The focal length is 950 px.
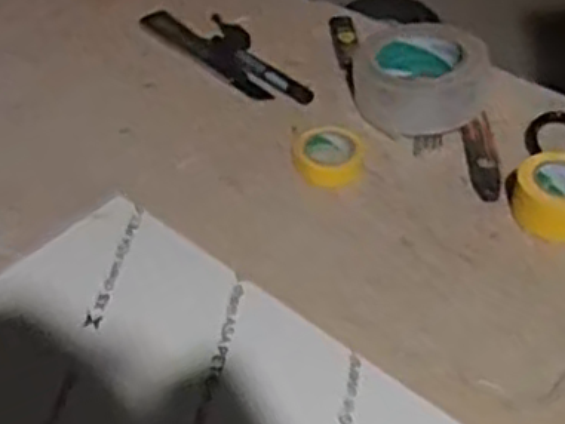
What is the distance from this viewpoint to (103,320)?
639mm

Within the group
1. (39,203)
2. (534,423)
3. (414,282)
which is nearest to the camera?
(534,423)

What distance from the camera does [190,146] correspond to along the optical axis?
2.743 ft

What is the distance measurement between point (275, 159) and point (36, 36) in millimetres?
312

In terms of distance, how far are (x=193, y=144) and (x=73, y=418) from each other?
314 mm

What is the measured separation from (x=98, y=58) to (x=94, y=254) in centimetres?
31.0

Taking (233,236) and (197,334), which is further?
(233,236)

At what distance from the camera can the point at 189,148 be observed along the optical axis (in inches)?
32.76

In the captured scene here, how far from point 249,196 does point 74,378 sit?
0.24m

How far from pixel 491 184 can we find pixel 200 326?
27.2cm

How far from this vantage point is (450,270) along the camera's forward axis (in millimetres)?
709

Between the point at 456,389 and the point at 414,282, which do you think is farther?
the point at 414,282

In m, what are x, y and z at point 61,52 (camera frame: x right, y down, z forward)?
(-0.222, -0.160, 0.940)

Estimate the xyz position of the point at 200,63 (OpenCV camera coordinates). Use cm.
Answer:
(-7.8, -14.3, 90.7)

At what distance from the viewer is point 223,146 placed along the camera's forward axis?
0.83 metres

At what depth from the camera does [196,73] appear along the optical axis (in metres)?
0.90

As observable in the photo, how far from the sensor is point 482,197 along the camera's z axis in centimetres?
76.2

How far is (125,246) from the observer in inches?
27.11

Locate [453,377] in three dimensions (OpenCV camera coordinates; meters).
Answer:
(0.111, 0.108, 0.634)

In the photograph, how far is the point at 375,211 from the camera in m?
0.75

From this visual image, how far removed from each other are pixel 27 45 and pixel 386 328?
497 mm

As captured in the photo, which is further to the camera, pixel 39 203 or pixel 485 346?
pixel 39 203

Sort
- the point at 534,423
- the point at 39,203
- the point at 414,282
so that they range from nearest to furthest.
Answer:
the point at 534,423
the point at 414,282
the point at 39,203
